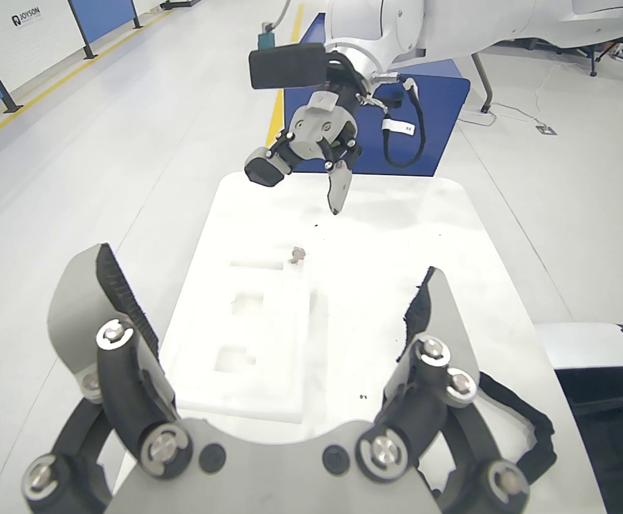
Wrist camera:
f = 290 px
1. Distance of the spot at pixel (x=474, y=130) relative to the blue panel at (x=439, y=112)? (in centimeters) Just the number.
184.4
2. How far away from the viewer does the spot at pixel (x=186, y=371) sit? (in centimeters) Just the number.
38.1
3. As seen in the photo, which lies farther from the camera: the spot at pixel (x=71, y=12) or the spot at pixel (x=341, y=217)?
spot at pixel (x=71, y=12)
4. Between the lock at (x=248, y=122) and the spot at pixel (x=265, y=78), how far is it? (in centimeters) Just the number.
can't see any lock
